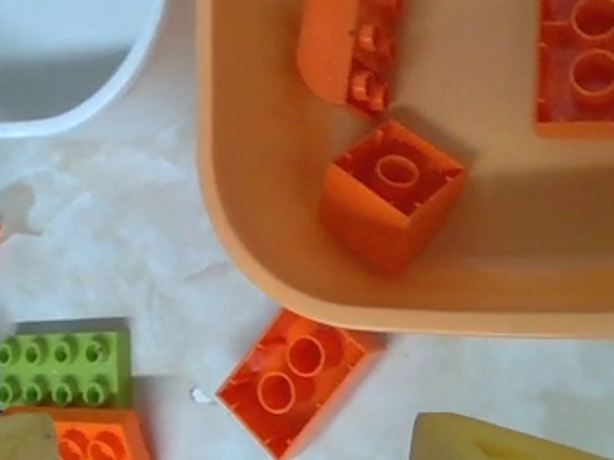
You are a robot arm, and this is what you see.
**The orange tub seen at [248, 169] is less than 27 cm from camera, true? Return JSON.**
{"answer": true}

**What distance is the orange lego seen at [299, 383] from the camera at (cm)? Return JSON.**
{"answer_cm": 23.8}

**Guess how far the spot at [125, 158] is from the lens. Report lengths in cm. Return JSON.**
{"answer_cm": 29.7}

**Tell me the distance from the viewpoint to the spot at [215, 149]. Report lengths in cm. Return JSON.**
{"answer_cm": 20.4}

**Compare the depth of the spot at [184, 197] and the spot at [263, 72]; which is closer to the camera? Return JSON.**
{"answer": "spot at [263, 72]"}

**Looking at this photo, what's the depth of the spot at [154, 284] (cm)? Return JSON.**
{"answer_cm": 28.7}

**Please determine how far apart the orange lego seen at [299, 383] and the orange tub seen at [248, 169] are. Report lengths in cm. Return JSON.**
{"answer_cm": 7.2}

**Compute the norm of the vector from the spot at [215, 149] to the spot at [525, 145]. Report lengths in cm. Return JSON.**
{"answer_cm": 9.8}

